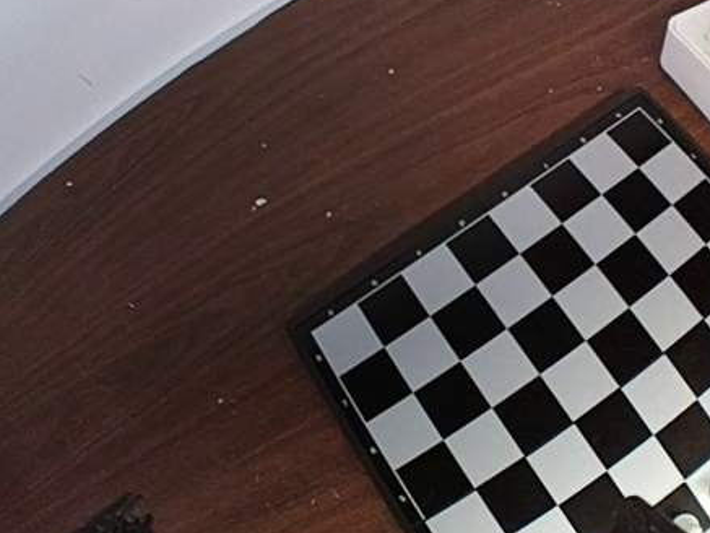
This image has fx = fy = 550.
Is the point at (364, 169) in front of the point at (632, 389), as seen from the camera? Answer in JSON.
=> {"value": false}
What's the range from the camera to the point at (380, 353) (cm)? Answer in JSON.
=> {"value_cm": 31.1}
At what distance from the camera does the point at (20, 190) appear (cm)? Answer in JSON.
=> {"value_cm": 49.6}
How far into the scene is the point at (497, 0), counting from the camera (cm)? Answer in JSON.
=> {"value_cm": 39.2}
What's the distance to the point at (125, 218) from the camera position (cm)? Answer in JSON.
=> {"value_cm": 42.4}
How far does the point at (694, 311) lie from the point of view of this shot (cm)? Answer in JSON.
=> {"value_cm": 26.4}
